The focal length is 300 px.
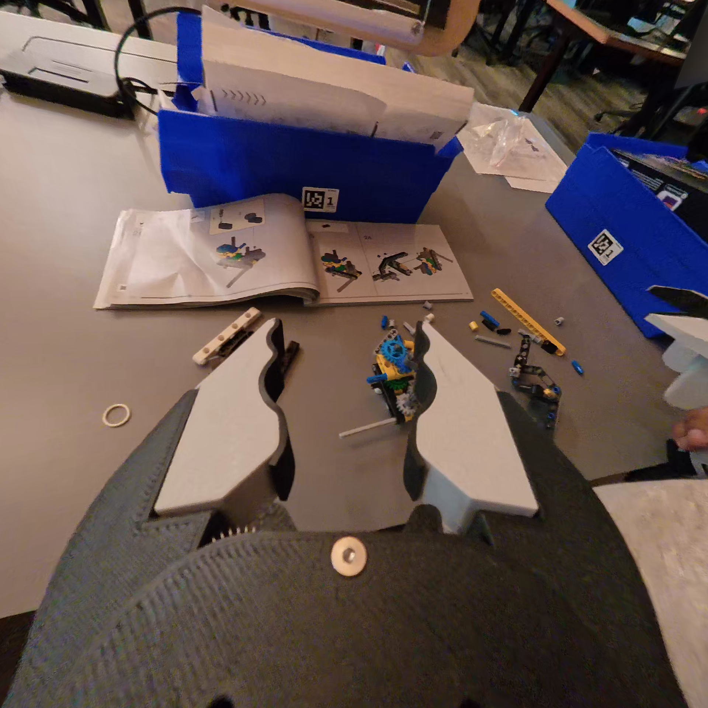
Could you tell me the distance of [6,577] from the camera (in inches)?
6.43

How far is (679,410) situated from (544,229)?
0.962 feet

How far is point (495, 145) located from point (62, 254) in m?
0.65

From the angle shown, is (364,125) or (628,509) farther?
(364,125)

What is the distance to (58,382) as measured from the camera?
0.22 meters

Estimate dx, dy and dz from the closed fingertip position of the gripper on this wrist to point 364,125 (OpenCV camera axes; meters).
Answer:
(0.010, -0.193, 0.117)

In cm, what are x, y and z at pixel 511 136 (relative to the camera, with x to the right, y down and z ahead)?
(27.5, -37.9, 51.9)

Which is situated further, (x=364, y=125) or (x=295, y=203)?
(x=295, y=203)

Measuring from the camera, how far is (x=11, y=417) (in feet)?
0.65

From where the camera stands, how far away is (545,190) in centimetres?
52.1

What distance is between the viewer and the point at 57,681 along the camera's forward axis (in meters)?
0.04

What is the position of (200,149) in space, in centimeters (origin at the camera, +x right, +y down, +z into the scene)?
(-13.5, -18.0, 26.1)

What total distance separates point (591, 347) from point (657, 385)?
0.270 feet

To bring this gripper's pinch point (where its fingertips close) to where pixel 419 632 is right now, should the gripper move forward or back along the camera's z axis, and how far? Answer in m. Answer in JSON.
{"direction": "back", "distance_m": 0.110}

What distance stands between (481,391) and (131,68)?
662mm

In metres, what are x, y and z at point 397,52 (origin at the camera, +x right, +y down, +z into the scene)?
(0.412, -2.866, 2.824)

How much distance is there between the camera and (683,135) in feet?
5.55

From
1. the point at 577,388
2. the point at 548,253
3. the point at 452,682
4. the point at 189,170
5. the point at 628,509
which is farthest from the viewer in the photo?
the point at 548,253

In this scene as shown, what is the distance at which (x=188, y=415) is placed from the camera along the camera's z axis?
83mm

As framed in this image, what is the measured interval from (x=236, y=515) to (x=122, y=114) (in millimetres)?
537

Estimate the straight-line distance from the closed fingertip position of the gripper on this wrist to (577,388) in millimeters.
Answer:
291

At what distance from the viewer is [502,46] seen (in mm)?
3487

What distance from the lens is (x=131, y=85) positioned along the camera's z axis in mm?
384

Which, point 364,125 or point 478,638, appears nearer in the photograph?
point 478,638

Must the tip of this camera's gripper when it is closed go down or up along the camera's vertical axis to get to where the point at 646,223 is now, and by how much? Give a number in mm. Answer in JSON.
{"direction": "up", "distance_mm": 143}

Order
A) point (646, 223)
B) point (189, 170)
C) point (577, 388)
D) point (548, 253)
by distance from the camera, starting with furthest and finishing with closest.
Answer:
point (548, 253)
point (646, 223)
point (577, 388)
point (189, 170)

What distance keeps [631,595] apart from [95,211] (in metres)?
0.43
